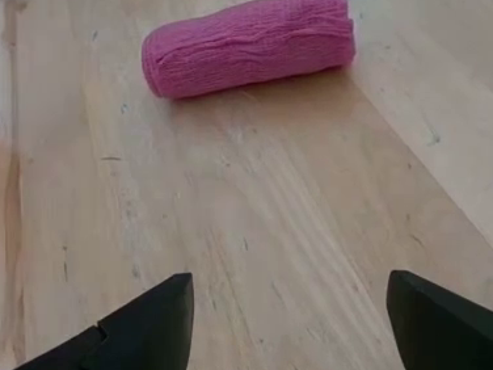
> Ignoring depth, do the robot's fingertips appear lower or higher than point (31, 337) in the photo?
Higher
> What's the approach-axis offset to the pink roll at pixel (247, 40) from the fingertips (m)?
0.128
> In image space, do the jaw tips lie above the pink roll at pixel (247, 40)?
No
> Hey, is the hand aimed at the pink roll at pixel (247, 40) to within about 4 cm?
No
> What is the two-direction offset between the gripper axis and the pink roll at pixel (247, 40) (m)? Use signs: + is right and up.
(-0.010, 0.065)
